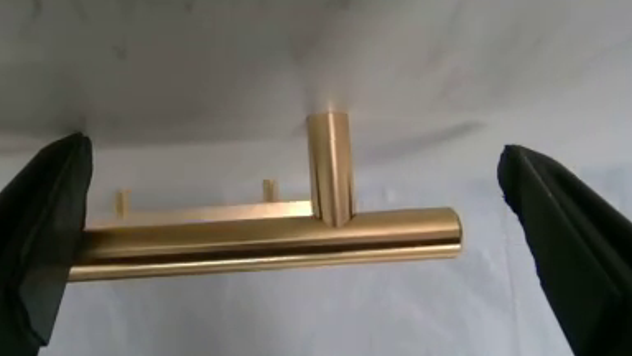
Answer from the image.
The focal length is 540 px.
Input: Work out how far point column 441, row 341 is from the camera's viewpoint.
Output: Roughly 57.1 centimetres from the viewpoint.
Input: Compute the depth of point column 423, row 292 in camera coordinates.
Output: About 58.0 centimetres.
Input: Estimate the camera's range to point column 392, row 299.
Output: It's about 57.4 centimetres away.
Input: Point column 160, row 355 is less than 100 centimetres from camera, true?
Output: yes
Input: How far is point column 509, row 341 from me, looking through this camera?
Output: Roughly 57.9 centimetres.
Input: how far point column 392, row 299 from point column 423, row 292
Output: Estimated: 3.4 centimetres.
